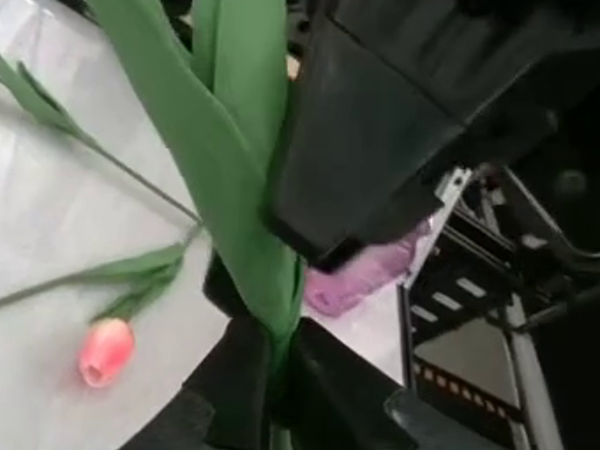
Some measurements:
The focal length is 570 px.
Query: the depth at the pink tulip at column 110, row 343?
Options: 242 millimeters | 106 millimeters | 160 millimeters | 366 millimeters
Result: 366 millimeters
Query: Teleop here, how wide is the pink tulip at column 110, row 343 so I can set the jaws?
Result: 29 millimeters.
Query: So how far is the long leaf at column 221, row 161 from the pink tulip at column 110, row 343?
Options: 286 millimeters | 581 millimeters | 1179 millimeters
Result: 286 millimeters
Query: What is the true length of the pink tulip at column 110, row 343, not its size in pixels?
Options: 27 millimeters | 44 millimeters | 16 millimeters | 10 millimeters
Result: 44 millimeters
